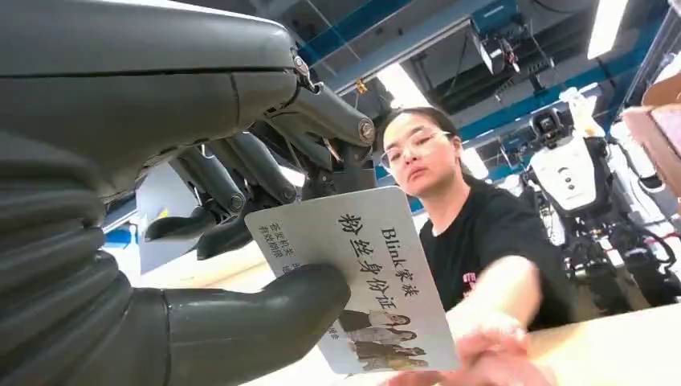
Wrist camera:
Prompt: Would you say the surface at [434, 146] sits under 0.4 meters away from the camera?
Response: nope

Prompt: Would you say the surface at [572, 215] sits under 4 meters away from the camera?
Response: yep

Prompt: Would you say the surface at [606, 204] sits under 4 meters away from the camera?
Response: yep

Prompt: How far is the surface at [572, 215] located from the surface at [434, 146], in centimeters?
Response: 139 centimeters

